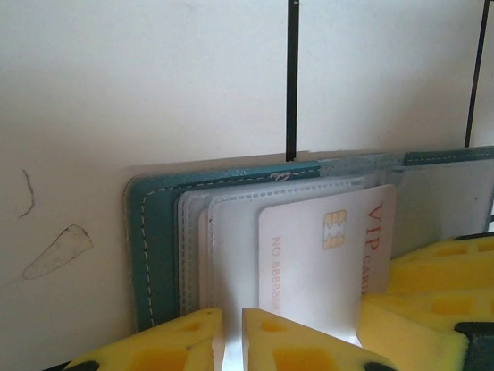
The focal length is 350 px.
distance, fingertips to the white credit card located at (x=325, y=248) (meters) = 0.036
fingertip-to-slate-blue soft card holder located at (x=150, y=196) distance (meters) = 0.041
